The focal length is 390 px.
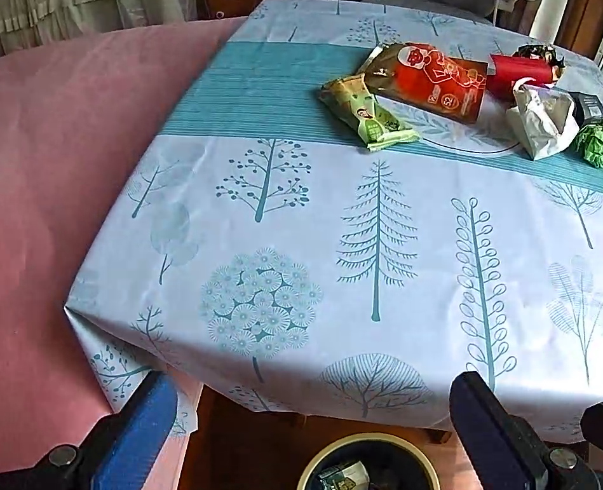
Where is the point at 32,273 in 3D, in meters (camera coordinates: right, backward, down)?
(-0.394, -0.474, 0.035)

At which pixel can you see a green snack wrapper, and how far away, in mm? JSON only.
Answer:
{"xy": [369, 116], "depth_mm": 365}

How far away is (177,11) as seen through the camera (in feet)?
4.459

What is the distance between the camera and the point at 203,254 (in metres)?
0.306

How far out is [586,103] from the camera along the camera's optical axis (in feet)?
1.167

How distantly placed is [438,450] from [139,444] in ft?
2.904

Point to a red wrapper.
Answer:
[520, 73]

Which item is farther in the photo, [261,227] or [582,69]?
[582,69]

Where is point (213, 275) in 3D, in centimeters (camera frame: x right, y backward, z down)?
(-6.8, -29.5, 2.3)

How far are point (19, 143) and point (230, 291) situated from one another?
28.22 inches

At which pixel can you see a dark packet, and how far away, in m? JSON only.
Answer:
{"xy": [590, 107], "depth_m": 0.358}

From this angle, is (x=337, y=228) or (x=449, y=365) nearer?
(x=449, y=365)

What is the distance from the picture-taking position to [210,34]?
2.735ft

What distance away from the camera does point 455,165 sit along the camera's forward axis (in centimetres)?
35.8

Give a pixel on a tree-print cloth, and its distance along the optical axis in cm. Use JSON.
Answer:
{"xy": [374, 250], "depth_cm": 30.3}

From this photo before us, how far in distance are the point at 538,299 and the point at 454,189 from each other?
0.413 ft

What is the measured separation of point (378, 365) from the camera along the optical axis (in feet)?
0.819

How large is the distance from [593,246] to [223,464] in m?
0.832

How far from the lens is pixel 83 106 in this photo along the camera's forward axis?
0.701 metres

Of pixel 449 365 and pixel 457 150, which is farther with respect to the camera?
pixel 457 150

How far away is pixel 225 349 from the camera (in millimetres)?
263
